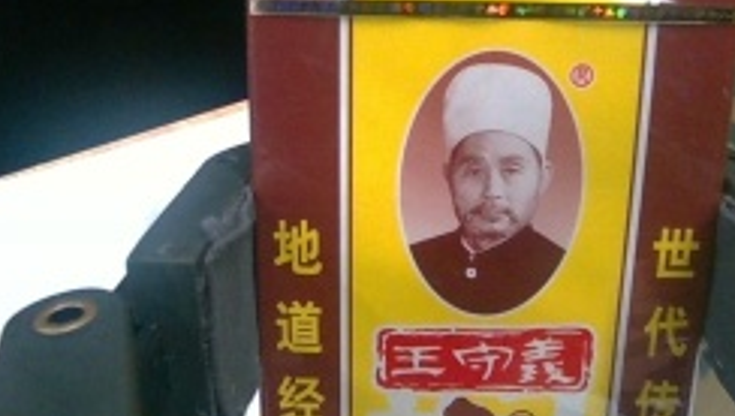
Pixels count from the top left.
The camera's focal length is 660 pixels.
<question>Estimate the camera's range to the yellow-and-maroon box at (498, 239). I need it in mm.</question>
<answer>Maybe 82 millimetres.</answer>
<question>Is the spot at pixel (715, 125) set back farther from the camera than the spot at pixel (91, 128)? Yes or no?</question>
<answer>no</answer>
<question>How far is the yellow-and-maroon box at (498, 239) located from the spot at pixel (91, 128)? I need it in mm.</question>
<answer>Around 1238 millimetres.</answer>
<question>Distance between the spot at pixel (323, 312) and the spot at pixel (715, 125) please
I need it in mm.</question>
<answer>Roughly 54 millimetres.</answer>
